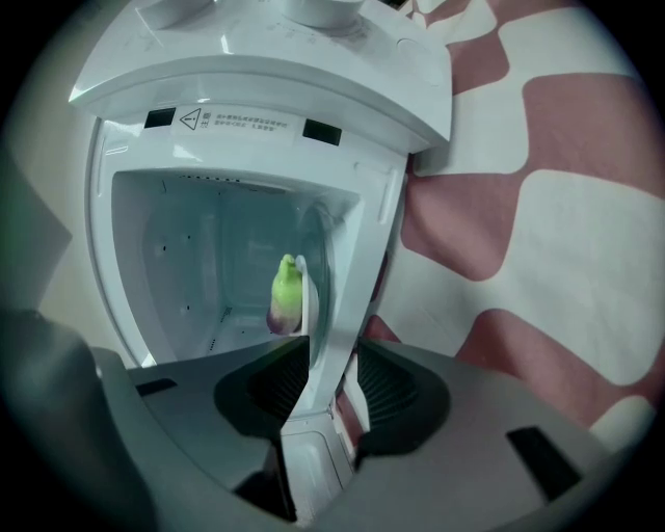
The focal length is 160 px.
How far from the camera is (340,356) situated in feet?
0.491

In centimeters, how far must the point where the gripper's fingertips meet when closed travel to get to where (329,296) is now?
4.2

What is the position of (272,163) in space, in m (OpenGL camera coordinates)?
(-0.035, 0.056, -0.077)

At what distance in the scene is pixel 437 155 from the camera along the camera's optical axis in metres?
0.089

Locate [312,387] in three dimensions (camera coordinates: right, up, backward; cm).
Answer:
(-2.9, -16.5, -17.5)

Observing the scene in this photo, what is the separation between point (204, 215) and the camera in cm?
22.6

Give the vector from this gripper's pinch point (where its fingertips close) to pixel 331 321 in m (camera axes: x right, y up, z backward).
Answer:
(0.005, 0.001, -0.027)

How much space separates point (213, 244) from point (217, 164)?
272 mm

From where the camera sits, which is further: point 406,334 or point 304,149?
point 406,334

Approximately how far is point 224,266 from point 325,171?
1.129 ft

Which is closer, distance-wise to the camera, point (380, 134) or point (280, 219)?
point (380, 134)

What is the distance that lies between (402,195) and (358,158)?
0.054m

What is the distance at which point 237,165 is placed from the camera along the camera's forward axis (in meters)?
0.071

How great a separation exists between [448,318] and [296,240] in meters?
0.323

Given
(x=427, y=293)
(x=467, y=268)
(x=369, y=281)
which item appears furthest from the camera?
(x=369, y=281)

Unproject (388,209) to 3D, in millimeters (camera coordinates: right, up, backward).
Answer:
(39, 38, -107)

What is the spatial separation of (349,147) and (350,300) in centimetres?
11.2

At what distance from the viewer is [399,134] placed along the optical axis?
0.076 m

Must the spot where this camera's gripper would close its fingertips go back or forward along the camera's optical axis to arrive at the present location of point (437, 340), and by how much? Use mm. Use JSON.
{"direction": "back", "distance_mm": 22}

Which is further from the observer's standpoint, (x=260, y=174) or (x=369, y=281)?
(x=369, y=281)

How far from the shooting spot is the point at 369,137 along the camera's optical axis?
0.084m

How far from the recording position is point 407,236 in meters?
0.119

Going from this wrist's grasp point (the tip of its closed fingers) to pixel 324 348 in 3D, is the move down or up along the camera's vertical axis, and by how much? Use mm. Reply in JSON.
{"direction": "down", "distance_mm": 32}

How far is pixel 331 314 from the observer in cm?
13.4

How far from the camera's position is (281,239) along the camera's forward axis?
34.7 cm

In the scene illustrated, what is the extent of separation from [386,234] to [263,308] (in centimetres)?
37.0

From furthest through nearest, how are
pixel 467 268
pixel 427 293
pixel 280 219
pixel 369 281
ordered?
pixel 280 219
pixel 369 281
pixel 427 293
pixel 467 268
